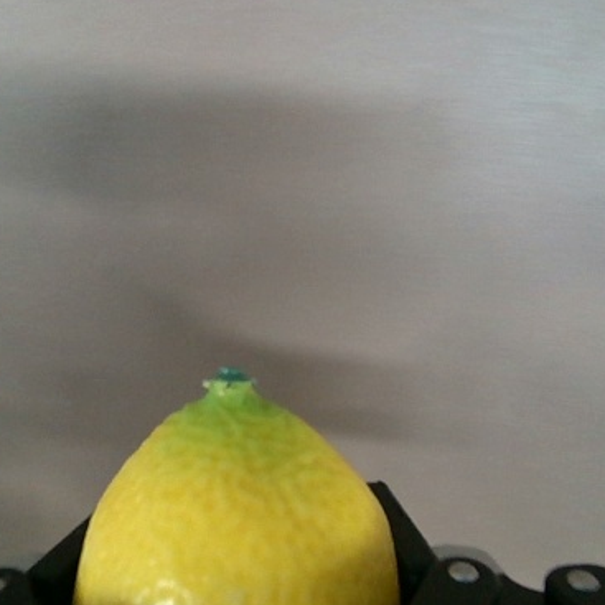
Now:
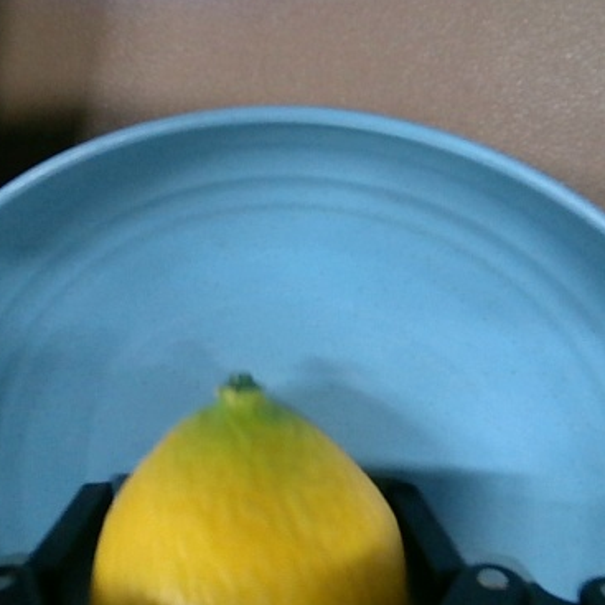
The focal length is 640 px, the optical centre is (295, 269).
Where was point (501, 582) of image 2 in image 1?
on the gripper
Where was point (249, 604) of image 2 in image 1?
moved
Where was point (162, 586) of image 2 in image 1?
moved
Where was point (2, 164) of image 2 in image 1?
out of view
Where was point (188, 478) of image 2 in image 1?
moved
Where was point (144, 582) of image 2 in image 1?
moved
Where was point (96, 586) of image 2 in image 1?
on the gripper
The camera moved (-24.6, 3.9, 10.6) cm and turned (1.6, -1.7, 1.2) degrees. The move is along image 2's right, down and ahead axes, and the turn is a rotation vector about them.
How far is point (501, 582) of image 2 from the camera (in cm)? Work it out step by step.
Match in image 1: it moves with the camera, so can't triangulate
Depth ≈ 10.9 cm
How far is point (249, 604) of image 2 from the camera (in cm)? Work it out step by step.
Match in image 1: it moved, so can't triangulate
Depth ≈ 9.4 cm
